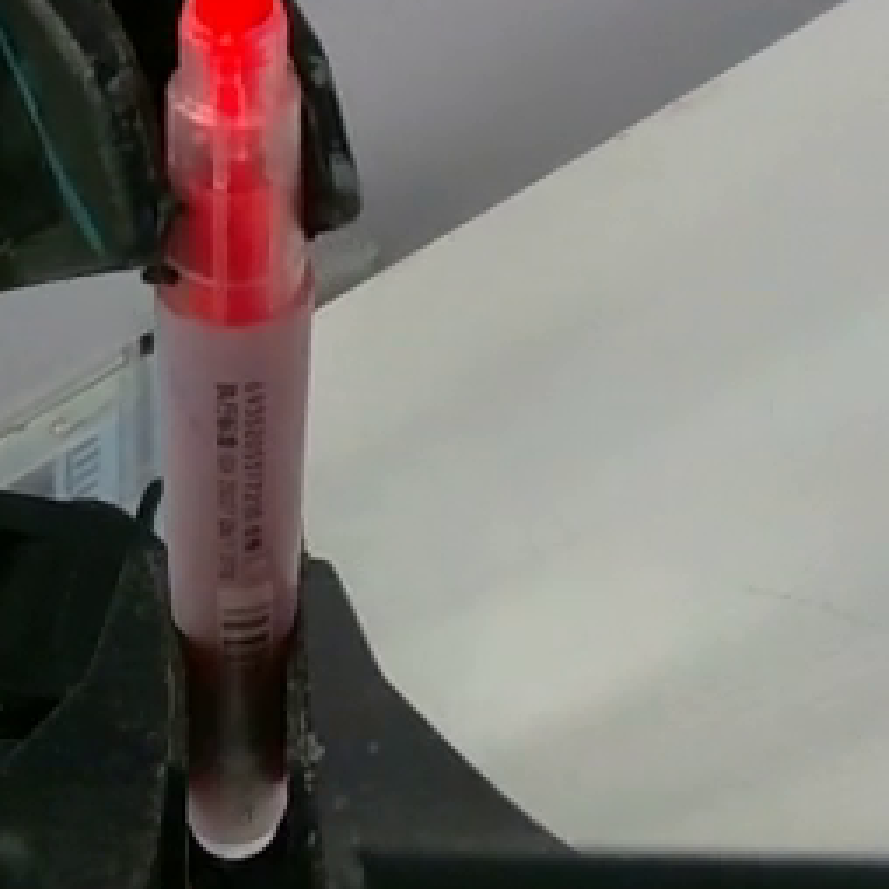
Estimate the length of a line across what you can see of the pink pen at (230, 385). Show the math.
Real size ≈ 1.0 cm
Edges: (162, 385), (306, 385)
Size in the image = 306 - 162 = 144 px
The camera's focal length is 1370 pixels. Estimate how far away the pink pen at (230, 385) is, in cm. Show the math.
Depth = focal length · real size / size in the image = 1370 · 1.0 / 144 = 9.5 cm
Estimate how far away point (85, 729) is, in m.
0.099
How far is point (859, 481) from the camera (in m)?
0.425
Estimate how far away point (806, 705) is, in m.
0.388
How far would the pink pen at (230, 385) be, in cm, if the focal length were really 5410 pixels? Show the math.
Depth = focal length · real size / size in the image = 5410 · 1.0 / 144 = 37.6 cm
